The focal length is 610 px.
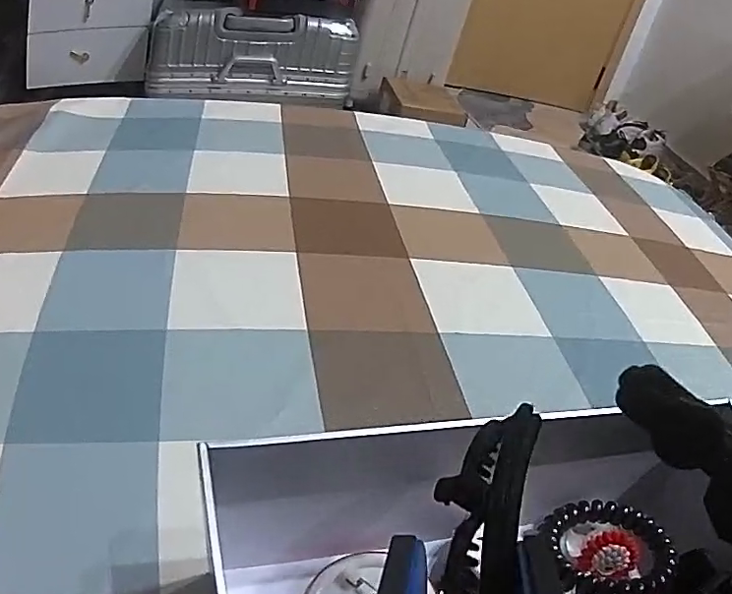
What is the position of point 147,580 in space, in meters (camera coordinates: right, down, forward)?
(-0.072, 0.084, 0.166)

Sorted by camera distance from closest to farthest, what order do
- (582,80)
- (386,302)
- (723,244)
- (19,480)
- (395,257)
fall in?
1. (19,480)
2. (386,302)
3. (395,257)
4. (723,244)
5. (582,80)

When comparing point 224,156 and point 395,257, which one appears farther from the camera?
point 224,156

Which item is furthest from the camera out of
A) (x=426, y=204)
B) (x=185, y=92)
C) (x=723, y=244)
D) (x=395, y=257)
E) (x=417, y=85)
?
(x=417, y=85)

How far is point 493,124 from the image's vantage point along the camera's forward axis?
1.942 m

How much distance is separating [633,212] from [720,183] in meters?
1.370

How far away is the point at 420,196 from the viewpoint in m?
0.407

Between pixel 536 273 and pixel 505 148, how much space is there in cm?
20.8

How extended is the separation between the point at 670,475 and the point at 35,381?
10.10 inches

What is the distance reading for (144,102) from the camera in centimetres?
46.4

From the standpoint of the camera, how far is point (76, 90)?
145.4 cm

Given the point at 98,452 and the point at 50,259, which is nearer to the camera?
the point at 98,452

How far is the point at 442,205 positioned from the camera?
40.2 centimetres

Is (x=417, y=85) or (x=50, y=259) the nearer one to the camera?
(x=50, y=259)

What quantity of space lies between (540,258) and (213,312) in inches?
8.20

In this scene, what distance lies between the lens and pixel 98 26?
1341 millimetres

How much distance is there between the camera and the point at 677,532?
0.655 ft

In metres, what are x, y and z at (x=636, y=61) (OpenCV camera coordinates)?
(1.065, -1.034, 2.228)

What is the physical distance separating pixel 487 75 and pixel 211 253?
84.79 inches

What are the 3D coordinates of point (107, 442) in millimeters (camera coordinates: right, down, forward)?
(-97, 49, 206)

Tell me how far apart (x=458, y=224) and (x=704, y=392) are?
0.183m

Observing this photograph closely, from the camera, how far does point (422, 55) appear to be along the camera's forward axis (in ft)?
5.194

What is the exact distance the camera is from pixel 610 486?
0.204 meters
